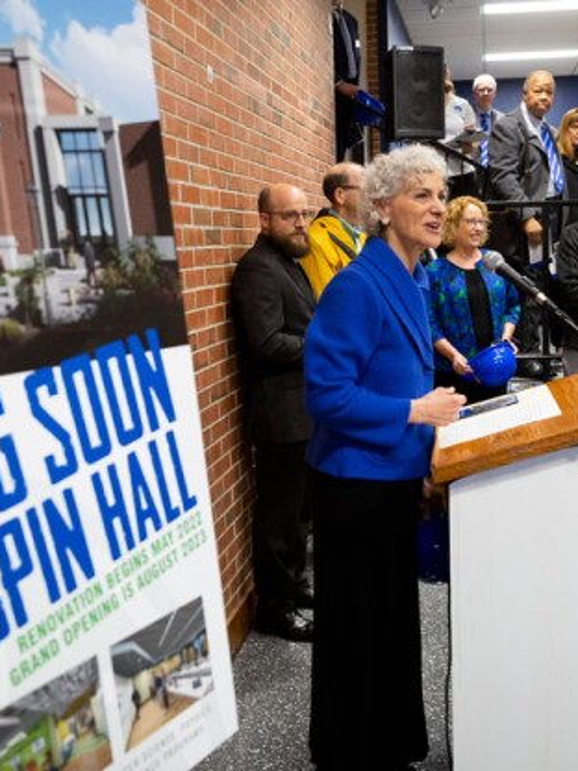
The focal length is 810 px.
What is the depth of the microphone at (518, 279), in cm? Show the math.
Opposite edges: (485, 251), (553, 307)
True span across the view ≈ 18.7 cm
Apparent span = sqrt((553 - 485)^2 + (307 - 251)^2) = 88 px
Depth = focal length * true span / apparent span = 810 * 18.7 / 88 = 172.1 cm
